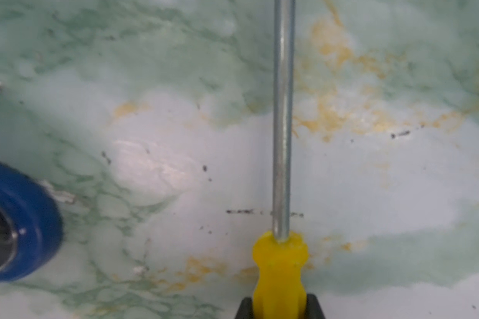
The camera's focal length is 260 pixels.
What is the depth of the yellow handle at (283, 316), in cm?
7.8
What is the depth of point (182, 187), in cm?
8.2
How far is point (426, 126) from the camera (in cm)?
8.2
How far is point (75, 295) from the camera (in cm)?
9.1
